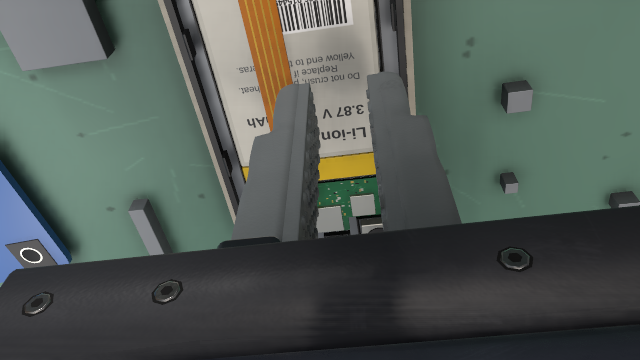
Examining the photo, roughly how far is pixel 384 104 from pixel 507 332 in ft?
0.278

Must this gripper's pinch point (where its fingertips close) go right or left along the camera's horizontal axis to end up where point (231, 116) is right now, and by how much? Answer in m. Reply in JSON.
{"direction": "left", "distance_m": 0.040}

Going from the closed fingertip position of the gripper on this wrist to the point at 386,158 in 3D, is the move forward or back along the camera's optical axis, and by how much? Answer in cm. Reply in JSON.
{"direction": "back", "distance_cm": 4.5}

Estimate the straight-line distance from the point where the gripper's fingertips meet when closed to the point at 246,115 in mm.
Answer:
42

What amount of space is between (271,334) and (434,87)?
16.5cm

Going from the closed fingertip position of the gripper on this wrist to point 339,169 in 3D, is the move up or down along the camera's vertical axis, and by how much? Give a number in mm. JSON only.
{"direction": "down", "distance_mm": 20}

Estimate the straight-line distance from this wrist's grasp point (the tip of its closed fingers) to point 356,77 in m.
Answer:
0.020

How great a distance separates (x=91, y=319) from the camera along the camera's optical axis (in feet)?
0.239

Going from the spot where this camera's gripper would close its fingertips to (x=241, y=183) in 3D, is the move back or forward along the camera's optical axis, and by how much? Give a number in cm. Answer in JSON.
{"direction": "forward", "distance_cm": 4.9}

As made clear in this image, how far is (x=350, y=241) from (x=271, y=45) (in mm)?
108

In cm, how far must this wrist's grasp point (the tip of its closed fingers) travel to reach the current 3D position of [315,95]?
2.2

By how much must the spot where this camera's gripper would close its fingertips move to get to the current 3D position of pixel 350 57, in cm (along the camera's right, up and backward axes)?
(0.3, 1.8, -1.0)

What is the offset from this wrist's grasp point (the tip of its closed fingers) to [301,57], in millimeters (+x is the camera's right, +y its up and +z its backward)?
(-13, 18, -10)

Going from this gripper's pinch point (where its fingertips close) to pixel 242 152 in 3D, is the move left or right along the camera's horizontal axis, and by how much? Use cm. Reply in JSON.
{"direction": "left", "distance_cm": 3.7}

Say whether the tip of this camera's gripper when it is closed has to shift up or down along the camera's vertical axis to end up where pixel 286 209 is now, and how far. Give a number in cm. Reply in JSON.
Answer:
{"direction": "down", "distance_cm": 3.0}

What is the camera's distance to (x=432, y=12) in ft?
0.629

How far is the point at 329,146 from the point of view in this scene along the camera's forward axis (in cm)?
19.4

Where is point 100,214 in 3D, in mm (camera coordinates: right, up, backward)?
(-112, -18, -255)

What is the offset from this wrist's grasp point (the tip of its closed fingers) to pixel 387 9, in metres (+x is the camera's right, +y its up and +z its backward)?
(0.015, 0.033, -0.004)

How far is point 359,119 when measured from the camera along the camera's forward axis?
0.612ft
